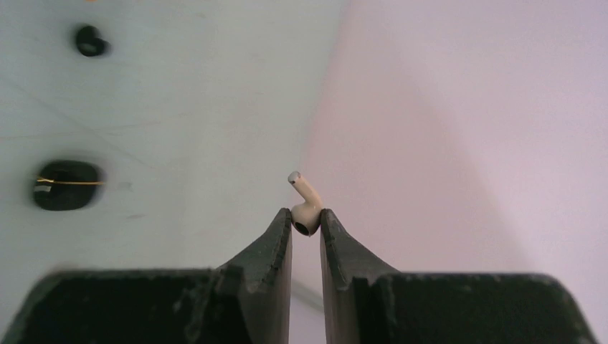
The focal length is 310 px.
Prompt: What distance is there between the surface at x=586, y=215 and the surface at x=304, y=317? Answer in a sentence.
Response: Between the surface at x=586, y=215 and the surface at x=304, y=317, the distance is 61.6 centimetres.

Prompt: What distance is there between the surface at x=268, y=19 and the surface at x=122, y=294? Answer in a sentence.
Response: Between the surface at x=268, y=19 and the surface at x=122, y=294, the distance is 47.0 centimetres.

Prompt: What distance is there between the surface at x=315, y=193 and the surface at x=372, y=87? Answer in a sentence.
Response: Between the surface at x=315, y=193 and the surface at x=372, y=87, the distance is 56.5 centimetres.

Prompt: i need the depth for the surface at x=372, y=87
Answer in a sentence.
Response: From the look of it, the surface at x=372, y=87 is 65.6 centimetres from the camera.

